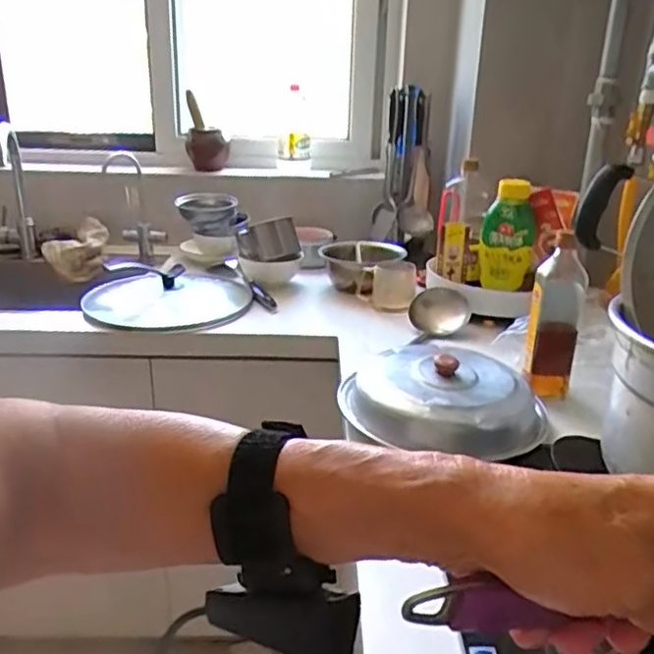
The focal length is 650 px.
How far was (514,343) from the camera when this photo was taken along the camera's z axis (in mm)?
1063

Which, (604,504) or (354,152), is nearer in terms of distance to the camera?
(604,504)

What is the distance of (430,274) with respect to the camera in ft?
4.349

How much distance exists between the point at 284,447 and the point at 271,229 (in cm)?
114.1

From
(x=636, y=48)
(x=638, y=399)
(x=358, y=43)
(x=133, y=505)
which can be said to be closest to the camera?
(x=133, y=505)

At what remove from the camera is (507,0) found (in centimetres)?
132.6

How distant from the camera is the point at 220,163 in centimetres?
175.7

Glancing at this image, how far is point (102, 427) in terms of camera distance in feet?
0.991

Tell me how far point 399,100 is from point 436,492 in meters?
1.475

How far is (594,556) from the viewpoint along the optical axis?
237mm

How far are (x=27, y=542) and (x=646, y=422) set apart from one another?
500mm

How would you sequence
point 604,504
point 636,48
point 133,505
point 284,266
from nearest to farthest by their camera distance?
point 604,504 → point 133,505 → point 636,48 → point 284,266

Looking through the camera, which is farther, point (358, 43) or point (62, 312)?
point (358, 43)

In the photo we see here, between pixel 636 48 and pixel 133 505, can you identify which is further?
pixel 636 48

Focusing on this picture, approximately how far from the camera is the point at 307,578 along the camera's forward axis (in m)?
0.300

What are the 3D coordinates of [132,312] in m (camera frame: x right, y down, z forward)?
(-0.393, -0.029, 1.315)

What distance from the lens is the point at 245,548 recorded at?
0.945 feet

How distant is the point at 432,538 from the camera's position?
0.258 meters

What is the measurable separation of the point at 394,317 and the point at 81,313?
1.941ft

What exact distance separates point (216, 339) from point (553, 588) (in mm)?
978

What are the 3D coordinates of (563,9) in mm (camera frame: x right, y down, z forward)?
(506, -681, 1399)

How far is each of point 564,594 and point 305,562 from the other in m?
0.111

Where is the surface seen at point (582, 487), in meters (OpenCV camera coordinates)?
(0.098, 0.061, 0.249)
